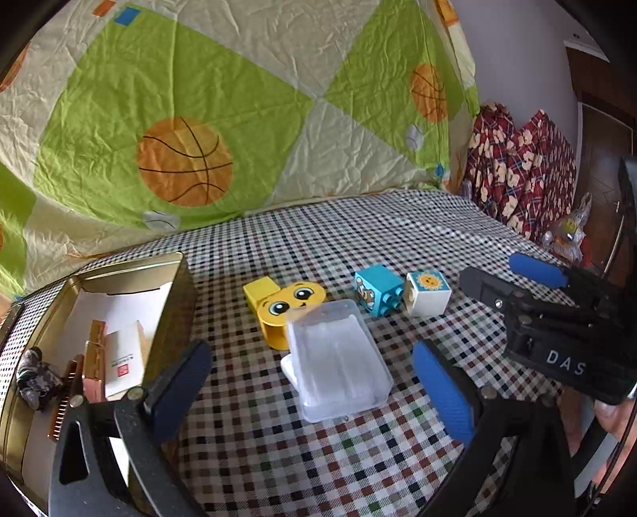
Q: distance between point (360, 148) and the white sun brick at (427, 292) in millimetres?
352 mm
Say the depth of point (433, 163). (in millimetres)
517 mm
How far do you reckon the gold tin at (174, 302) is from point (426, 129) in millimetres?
606 mm
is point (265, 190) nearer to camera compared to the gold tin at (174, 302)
nope
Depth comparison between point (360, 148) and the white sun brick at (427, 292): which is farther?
point (360, 148)
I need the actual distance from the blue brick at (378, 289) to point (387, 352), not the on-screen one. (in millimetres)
56 mm
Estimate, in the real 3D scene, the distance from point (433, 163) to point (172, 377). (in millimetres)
653 mm
